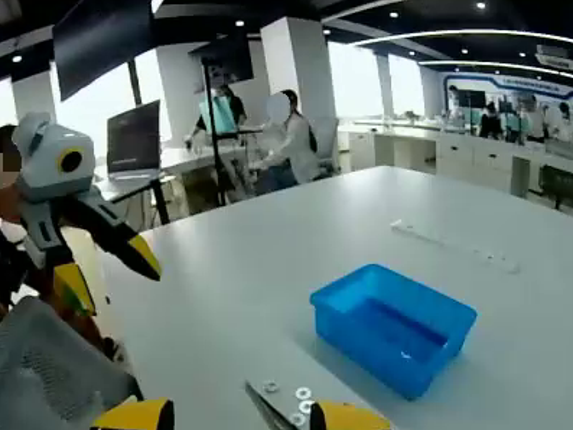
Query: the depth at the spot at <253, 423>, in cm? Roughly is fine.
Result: 23 cm.
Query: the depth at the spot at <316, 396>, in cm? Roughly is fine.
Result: 26 cm.
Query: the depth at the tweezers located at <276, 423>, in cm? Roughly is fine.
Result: 23 cm.
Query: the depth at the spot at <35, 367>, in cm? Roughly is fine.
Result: 18 cm.
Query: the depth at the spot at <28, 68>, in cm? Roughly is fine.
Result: 251 cm.
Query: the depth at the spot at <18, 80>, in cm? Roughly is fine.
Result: 247 cm.
